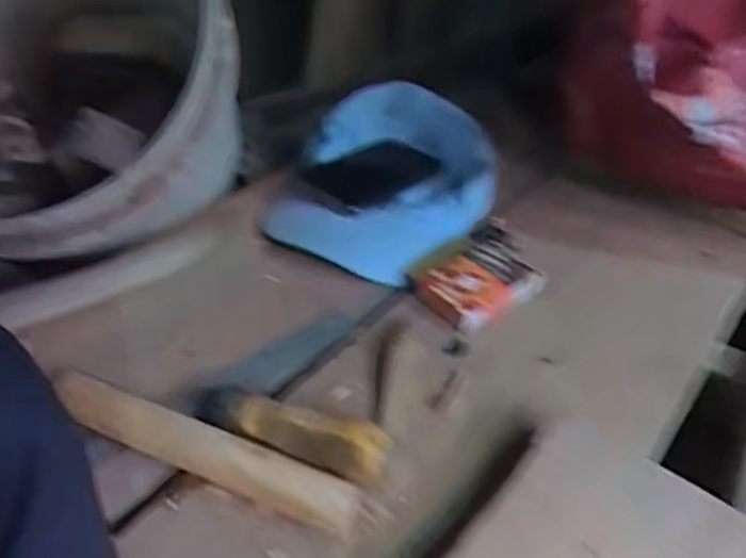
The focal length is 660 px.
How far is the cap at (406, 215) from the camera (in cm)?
59.4
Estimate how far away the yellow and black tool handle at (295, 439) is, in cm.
39.8
